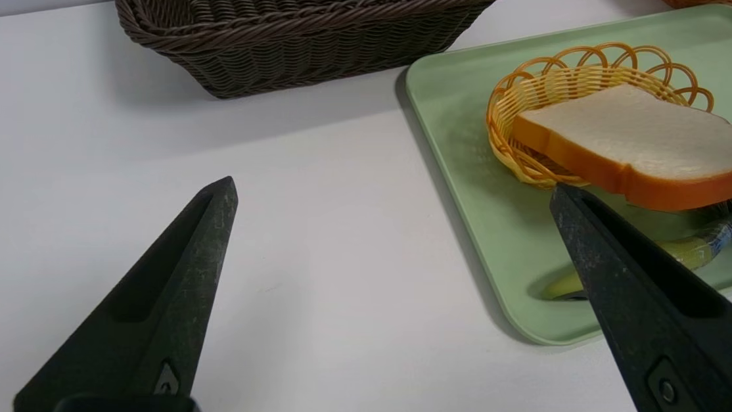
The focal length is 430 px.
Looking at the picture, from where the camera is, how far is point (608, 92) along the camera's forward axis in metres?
0.339

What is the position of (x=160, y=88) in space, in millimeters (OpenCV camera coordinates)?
(-184, -106, 375)

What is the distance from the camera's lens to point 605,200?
34.2 cm

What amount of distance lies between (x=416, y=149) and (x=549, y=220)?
0.391ft

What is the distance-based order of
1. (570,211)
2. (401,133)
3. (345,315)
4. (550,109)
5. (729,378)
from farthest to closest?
1. (401,133)
2. (550,109)
3. (345,315)
4. (570,211)
5. (729,378)

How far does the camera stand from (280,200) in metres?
0.329

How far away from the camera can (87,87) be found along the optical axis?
37.2 centimetres

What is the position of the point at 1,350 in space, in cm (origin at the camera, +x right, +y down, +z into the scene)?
(-23.7, 9.4, 26.8)

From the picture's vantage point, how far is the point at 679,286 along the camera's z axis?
0.266ft

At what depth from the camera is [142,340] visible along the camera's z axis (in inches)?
2.71

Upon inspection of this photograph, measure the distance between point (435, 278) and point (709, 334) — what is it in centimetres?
23.9

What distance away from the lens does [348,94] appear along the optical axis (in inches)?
15.07

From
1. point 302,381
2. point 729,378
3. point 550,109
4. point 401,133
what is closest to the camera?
point 729,378

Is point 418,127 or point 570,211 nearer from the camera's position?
point 570,211

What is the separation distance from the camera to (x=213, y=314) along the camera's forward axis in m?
0.286

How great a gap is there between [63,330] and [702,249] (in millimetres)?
434

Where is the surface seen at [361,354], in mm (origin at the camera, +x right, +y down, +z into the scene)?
(-3, 98, 279)

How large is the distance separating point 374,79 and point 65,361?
0.361 metres

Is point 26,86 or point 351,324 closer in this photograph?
point 351,324

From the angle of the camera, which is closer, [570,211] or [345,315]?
[570,211]

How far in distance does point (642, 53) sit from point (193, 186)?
1.467 ft

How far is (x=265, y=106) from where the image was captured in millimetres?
372

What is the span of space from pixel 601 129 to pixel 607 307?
0.781 feet
